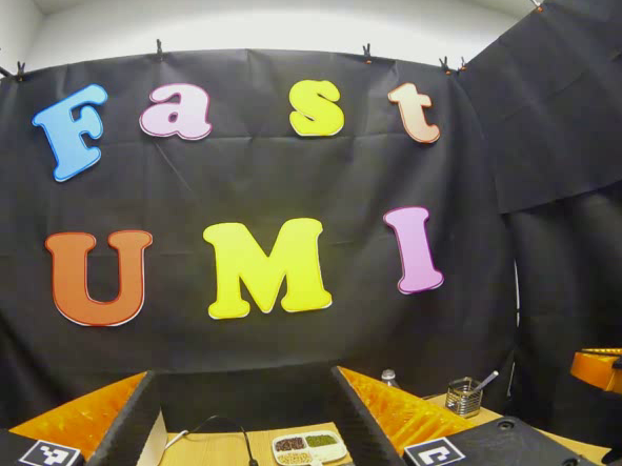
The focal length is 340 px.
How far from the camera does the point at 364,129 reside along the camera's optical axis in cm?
108.2

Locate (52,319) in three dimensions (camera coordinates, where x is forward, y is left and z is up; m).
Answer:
(0.708, 0.712, -0.286)

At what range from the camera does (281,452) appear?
62.2cm

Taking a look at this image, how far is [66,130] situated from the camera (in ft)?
2.58

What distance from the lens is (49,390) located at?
0.66 m

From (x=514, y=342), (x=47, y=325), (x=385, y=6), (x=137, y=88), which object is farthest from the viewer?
(x=385, y=6)

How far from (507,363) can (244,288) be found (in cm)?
99.8

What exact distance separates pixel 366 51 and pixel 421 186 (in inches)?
26.33

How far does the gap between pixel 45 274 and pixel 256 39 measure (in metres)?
1.23

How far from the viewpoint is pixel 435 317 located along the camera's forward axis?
1.01 metres

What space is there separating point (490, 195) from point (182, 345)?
1.21 meters

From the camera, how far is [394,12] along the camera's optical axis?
1.37 m

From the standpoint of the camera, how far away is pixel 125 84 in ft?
2.84

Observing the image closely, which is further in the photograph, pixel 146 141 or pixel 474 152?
pixel 474 152

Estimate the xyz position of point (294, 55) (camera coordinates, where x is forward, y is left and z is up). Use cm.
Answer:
(107.0, 3.3, 73.4)

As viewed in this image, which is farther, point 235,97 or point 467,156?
point 467,156

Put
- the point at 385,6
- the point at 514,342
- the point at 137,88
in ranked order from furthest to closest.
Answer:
the point at 385,6
the point at 514,342
the point at 137,88

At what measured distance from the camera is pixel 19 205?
0.71 meters

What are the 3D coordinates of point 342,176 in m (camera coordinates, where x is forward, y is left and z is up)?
(1.041, -0.103, 0.201)

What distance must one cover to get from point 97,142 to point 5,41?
100.0cm

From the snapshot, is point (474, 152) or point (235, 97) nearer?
point (235, 97)

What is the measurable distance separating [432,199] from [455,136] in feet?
1.14

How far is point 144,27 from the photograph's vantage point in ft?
3.63
